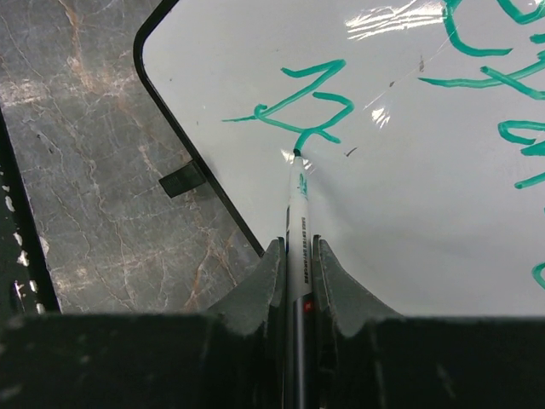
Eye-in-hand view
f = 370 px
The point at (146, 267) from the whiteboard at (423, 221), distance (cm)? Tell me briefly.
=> About 16.9 cm.
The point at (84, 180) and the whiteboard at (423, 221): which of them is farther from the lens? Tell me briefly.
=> That would be the point at (84, 180).
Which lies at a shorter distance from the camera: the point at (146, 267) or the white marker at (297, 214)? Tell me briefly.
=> The white marker at (297, 214) is closer.
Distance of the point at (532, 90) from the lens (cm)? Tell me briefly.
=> Depth: 12.7 cm.
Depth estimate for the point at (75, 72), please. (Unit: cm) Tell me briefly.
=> Roughly 22.5 cm.
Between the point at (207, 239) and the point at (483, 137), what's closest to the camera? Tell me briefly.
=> That's the point at (483, 137).
